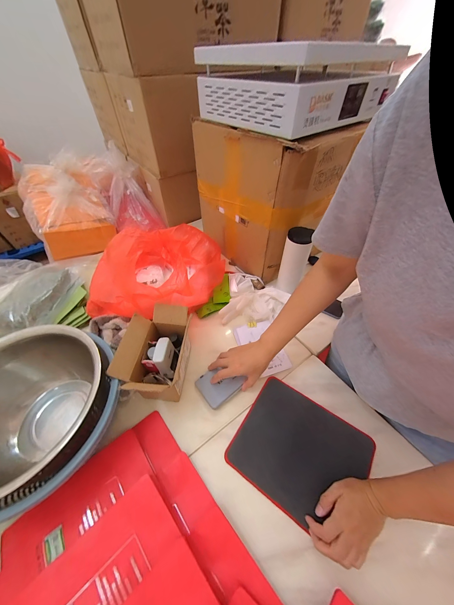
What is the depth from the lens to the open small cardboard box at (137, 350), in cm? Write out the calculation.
Edges: (158, 304), (158, 399)
Real size parallel to the image plane ~ 22.2 cm
Size in the image = 399 - 304 = 95 px
Focal length ~ 220 px
Depth = focal length * real size / size in the image = 220 * 22.2 / 95 = 51.4 cm
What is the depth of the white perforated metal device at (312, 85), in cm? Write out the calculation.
Edges: (196, 88), (395, 88)
Real size parallel to the image plane ~ 51.4 cm
Size in the image = 395 - 196 = 199 px
Depth = focal length * real size / size in the image = 220 * 51.4 / 199 = 56.8 cm
